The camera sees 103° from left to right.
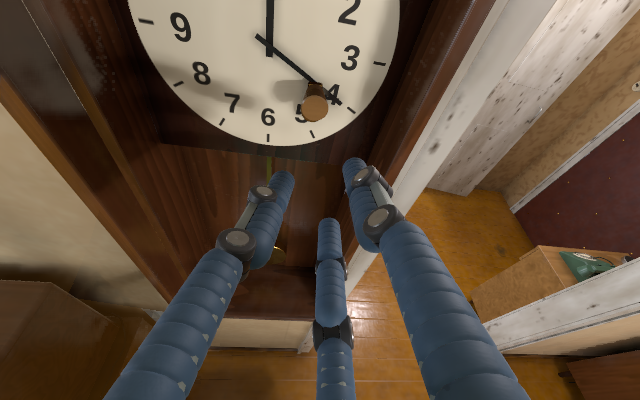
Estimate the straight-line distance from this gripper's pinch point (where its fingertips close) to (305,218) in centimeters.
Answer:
33.9

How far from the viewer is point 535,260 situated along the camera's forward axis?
4.732 feet

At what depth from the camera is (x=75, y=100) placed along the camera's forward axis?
0.579 feet

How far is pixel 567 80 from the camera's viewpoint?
1777mm

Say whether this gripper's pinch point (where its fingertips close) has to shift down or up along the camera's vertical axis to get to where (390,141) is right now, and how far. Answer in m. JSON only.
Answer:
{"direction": "up", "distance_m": 0.060}

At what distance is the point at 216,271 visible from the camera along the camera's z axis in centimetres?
8.3

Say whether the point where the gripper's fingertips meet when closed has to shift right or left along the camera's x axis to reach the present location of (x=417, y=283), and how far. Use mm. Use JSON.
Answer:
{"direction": "right", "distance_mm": 23}

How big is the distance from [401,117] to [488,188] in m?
3.15

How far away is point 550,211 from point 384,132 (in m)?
2.83

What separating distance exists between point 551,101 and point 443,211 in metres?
1.16

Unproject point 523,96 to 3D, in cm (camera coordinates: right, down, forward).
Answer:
(150.7, -76.7, 189.8)

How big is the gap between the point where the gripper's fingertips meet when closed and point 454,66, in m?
0.14

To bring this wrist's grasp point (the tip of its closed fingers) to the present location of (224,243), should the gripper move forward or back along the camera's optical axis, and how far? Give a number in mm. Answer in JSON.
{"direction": "back", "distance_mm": 73}

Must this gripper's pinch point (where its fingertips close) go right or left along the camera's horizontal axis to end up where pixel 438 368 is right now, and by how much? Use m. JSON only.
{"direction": "right", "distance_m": 0.020}

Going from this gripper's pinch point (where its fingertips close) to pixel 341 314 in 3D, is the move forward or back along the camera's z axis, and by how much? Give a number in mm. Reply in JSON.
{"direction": "back", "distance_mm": 47}

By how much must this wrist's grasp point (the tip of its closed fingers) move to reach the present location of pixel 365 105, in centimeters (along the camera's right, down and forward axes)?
(4.6, -10.0, 10.1)

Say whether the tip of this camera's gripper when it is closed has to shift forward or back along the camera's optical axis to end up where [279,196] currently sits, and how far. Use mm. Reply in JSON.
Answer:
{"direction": "back", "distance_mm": 27}

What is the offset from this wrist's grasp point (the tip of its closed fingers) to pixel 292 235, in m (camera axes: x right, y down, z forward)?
(-0.060, 0.075, 0.382)

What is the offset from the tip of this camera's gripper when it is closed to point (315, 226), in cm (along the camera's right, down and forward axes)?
(-1.0, 5.3, 35.7)

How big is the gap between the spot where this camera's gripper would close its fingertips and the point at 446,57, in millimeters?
132
